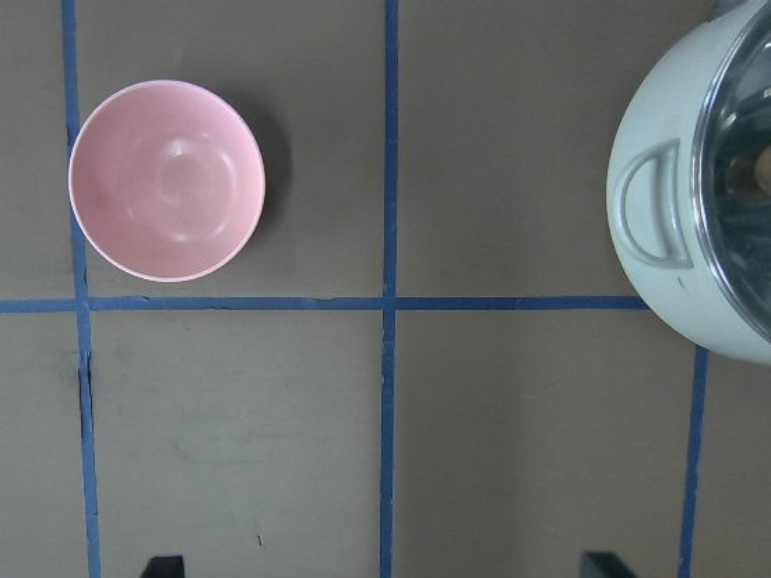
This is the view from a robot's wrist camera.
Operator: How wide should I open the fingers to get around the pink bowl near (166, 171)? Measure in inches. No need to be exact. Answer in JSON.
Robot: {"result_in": 5}
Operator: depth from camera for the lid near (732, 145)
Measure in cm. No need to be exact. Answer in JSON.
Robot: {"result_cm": 43}
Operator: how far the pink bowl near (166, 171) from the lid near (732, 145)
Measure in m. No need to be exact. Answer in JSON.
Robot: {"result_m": 0.39}
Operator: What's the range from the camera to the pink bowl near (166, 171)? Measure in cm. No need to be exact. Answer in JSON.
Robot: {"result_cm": 48}
